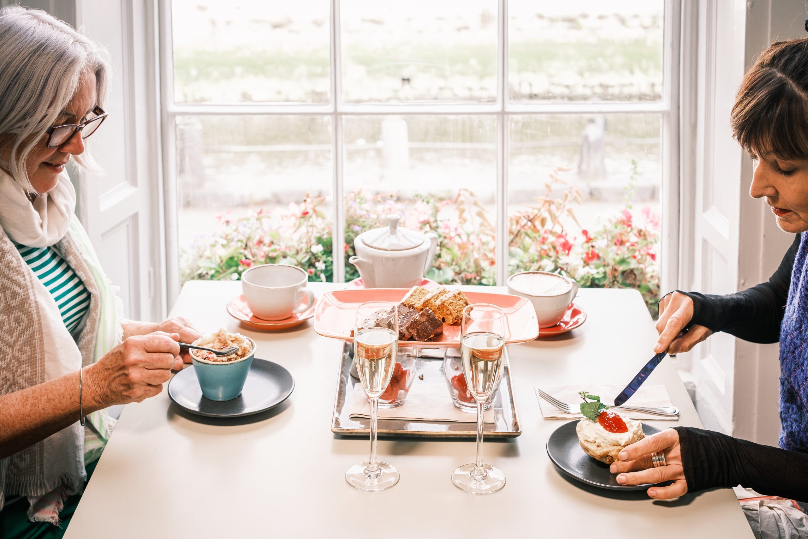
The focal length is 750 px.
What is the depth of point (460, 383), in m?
1.36
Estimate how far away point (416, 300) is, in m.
1.54
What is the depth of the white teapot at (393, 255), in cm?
177.9
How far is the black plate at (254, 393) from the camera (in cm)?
145.3
